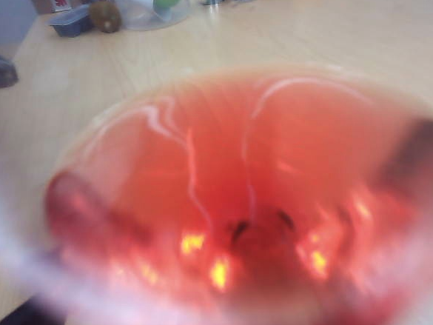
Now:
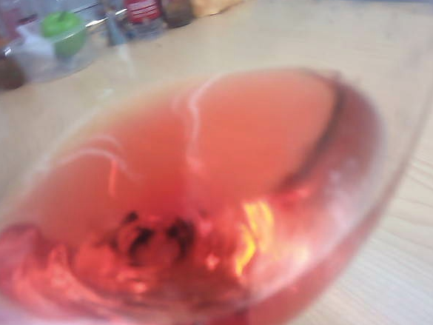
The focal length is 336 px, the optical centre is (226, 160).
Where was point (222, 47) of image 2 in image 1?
[320, 20]
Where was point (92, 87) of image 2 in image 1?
[183, 42]
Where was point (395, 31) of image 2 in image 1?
out of view
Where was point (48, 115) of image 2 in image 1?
[141, 63]
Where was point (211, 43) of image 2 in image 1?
[308, 14]
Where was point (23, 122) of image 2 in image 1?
[118, 65]
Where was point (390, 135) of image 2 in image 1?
out of view
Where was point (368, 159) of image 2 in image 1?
out of view
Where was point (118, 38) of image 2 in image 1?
out of view
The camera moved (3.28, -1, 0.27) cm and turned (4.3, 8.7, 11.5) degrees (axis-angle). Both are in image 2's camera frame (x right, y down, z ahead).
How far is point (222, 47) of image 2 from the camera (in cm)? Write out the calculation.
Match in image 1: (320, 20)
Lens distortion: small
Corrected for the turn = (320, 20) rotated by (-4.3, -8.7, -11.5) degrees = (240, 42)
Parallax in x = 240 - 222 = 18 px
Pixels from centre = 240 - 226 = 14 px
Depth = (focal length × move right - pixels from centre × move ahead) / parallax = (336 × 3.28 - 14 × 0.27) / 18 = (1102.08 - 3.78) / 18 = 1098.3 / 18 = 61.0 cm
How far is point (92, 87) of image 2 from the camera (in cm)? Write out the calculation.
Match in image 1: (183, 42)
Lens distortion: small
Corrected for the turn = (183, 42) rotated by (-4.3, -8.7, -11.5) degrees = (111, 82)
Parallax in x = 111 - 92 = 19 px
Pixels from centre = 111 - 226 = -115 px
Depth = (focal length × move right - pixels from centre × move ahead) / parallax = (336 × 3.28 - (-115) × 0.27) / 19 = (1102.08 - (-31.05)) / 19 = 1133.13 / 19 = 59.6 cm
